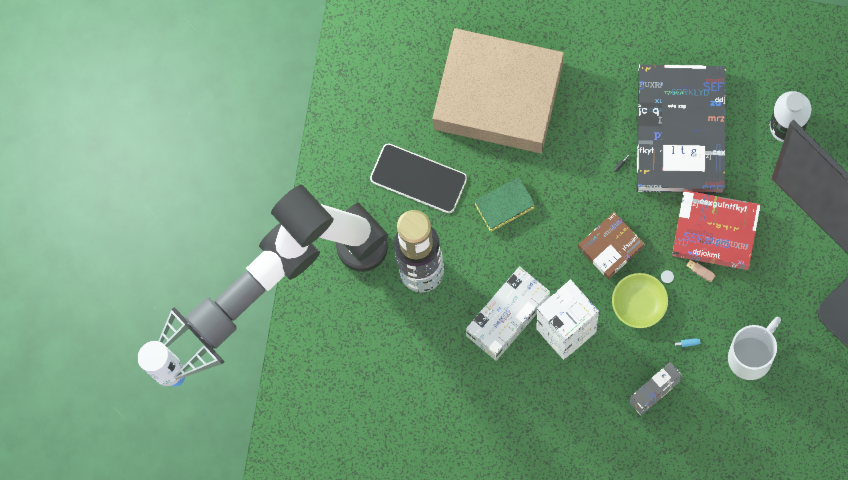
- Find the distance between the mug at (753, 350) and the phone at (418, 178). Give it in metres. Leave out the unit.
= 0.63
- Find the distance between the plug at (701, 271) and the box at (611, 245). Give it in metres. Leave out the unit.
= 0.16
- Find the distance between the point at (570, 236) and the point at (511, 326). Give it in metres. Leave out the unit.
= 0.21
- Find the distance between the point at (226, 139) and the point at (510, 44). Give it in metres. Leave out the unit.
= 0.86
